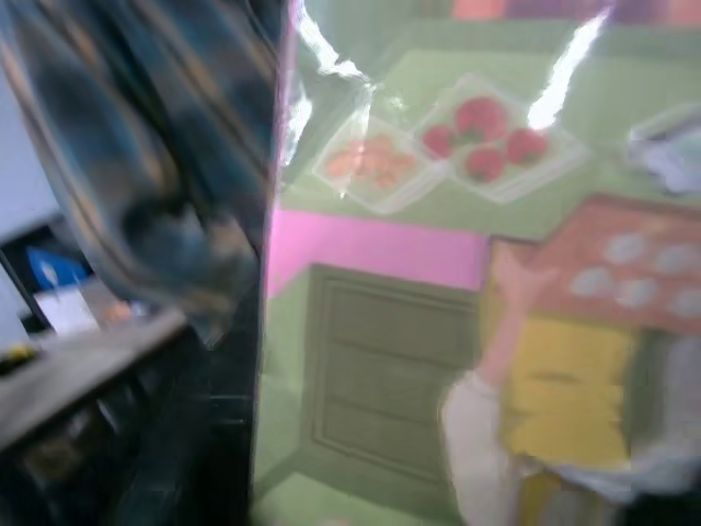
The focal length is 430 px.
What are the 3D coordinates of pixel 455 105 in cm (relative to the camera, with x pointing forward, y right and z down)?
(6.5, 1.6, -2.4)

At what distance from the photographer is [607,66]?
60mm

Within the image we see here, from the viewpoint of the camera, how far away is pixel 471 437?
6.8 centimetres

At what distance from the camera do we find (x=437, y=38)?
0.07m

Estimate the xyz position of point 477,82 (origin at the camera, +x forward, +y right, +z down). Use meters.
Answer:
(0.064, 0.019, -0.027)

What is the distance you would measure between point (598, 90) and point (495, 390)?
0.05 metres

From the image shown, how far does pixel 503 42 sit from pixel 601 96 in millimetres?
16

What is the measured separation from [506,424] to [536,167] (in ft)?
0.13

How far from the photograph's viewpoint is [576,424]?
0.06 metres

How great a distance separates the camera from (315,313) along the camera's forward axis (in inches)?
2.78

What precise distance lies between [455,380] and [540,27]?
54mm

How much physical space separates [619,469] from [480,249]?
38mm

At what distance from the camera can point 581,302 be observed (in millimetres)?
63

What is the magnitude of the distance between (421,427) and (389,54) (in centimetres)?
5.9

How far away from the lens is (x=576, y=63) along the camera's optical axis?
0.201 ft

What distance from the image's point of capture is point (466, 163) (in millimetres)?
65

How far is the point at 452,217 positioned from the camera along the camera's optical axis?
65 mm

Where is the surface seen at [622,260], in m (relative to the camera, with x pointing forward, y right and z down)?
(0.061, 0.039, 0.000)
